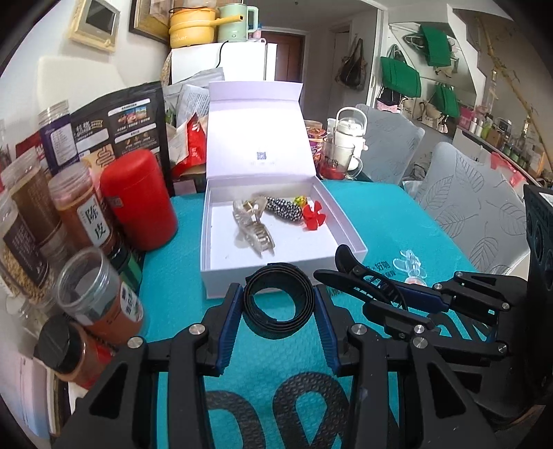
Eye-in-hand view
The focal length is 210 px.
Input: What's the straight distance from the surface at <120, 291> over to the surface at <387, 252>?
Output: 41.1 centimetres
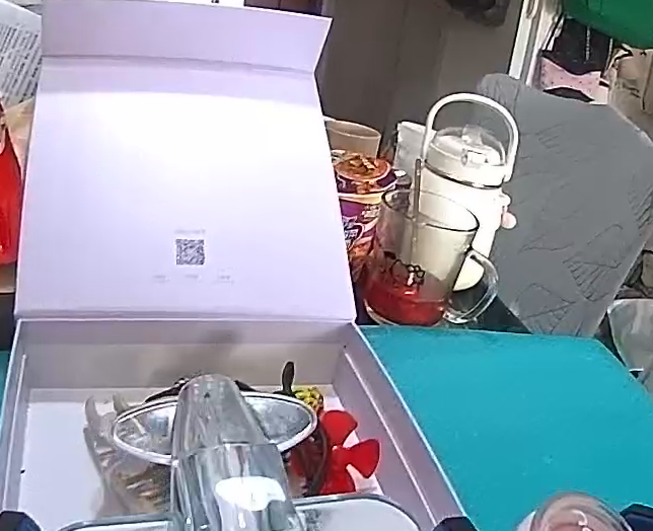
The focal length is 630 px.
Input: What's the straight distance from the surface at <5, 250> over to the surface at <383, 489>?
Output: 28.1 centimetres
